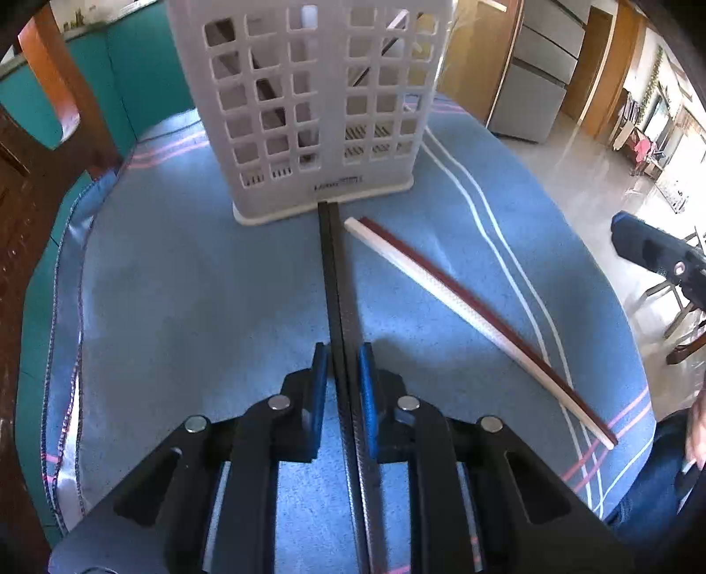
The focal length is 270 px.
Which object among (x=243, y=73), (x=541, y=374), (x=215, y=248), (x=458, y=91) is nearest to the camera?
(x=243, y=73)

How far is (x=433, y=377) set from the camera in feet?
0.378

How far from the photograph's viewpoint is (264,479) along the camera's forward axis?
4.6 cm

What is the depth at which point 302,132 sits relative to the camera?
0.410ft

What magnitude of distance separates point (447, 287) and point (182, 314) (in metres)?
0.144

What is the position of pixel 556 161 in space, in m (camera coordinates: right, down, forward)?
(1.325, -0.758, 1.121)

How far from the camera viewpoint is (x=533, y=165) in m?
1.037

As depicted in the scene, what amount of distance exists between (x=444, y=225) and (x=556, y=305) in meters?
0.087

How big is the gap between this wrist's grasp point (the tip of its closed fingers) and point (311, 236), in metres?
0.073

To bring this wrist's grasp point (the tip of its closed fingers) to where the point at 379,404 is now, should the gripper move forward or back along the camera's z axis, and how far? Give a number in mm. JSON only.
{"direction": "back", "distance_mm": 55}

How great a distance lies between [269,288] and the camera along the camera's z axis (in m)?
0.141

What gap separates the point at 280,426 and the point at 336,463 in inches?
2.07

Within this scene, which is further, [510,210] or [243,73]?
[510,210]

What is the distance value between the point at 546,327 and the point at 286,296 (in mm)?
147

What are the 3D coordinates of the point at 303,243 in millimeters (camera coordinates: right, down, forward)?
(-22, -24, 157)

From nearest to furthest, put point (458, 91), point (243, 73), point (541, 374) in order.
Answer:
1. point (243, 73)
2. point (541, 374)
3. point (458, 91)

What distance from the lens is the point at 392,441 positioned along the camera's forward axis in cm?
6.2

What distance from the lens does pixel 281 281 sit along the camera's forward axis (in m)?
0.143

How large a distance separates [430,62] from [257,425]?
173mm

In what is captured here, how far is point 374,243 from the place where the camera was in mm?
150

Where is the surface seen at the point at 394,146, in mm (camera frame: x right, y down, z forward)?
(34, -86, 149)

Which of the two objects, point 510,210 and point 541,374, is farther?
point 510,210

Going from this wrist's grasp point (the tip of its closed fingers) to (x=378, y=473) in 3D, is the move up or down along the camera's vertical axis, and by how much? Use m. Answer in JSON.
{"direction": "down", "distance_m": 0.049}

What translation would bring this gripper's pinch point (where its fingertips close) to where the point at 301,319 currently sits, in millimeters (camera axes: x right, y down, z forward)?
(-19, -18, 2)

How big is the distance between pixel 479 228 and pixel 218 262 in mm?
161

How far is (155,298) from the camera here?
130 millimetres
